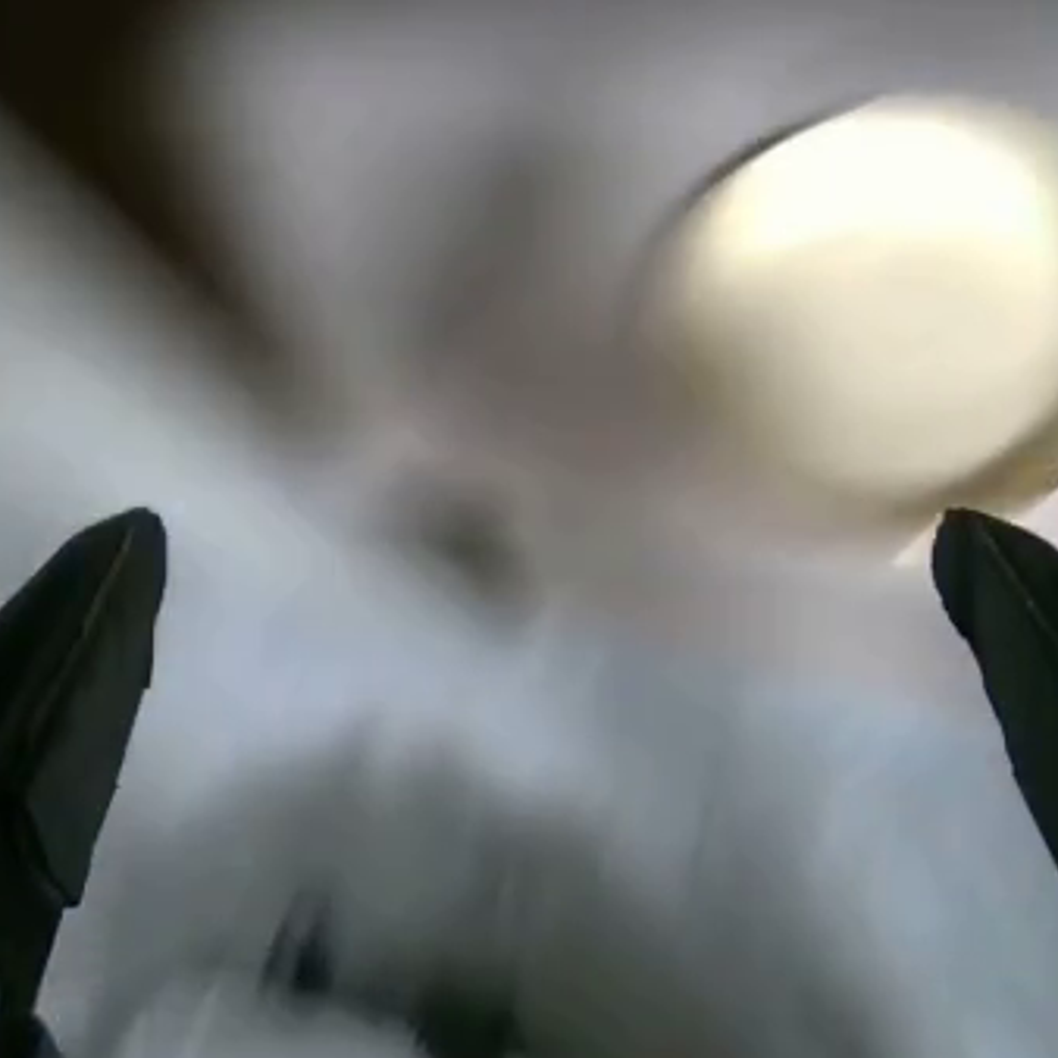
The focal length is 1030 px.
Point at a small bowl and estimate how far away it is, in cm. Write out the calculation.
Location: (909, 298)
Edge pixels: (784, 132), (1052, 486)
Size in pixels = sqrt((1052 - 784)**2 + (486 - 132)**2) = 444 px
True size ~ 15.8 cm
Distance from the camera = focal length * true size / size in pixels = 1030 * 15.8 / 444 = 36.7 cm
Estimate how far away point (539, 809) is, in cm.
74.2
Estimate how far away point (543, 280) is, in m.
0.388
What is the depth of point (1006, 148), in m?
0.350
